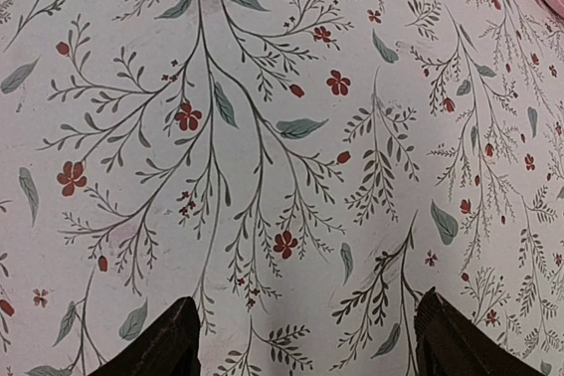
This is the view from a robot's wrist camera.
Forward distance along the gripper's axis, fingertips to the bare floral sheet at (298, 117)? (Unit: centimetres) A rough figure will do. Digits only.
12
